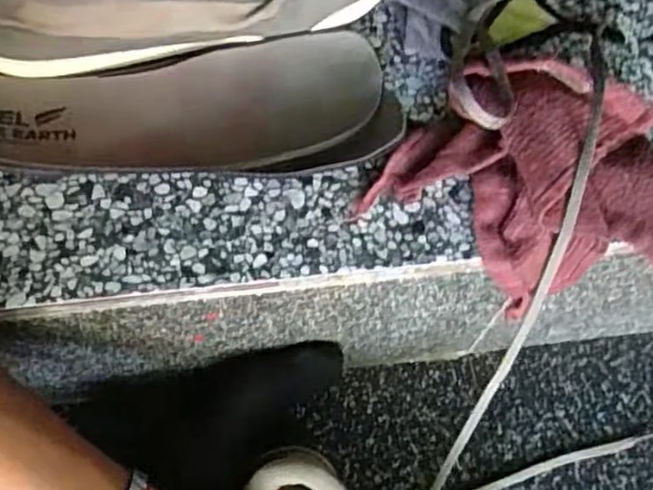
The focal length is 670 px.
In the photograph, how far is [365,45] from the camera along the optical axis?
0.45 meters

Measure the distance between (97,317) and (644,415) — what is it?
439 mm

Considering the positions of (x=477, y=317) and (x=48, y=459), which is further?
(x=477, y=317)

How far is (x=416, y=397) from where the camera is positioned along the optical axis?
544mm

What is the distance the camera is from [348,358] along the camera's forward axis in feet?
1.73

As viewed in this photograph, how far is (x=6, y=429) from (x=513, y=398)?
15.26 inches

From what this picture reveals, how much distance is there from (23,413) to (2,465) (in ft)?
0.09

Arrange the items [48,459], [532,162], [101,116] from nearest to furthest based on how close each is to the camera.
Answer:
[48,459] → [532,162] → [101,116]

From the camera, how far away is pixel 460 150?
16.40 inches

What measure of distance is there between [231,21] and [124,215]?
0.462 feet

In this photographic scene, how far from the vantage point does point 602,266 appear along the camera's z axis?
0.44 m

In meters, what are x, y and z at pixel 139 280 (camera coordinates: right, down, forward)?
(-0.110, 0.021, 0.386)

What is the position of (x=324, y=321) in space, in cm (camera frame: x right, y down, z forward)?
(-0.2, 5.3, 45.3)

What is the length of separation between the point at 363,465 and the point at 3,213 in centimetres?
31.8

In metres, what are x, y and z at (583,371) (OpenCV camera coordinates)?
(0.216, 0.107, 0.562)

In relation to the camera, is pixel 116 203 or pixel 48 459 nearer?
pixel 48 459

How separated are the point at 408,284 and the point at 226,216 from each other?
0.396 feet

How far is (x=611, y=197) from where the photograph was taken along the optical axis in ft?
1.36

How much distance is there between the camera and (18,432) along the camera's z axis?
32.4cm

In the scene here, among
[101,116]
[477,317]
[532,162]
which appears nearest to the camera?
[532,162]

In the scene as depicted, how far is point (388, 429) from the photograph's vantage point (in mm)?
530

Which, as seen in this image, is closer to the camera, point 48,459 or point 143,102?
point 48,459

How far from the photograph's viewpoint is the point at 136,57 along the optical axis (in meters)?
0.45
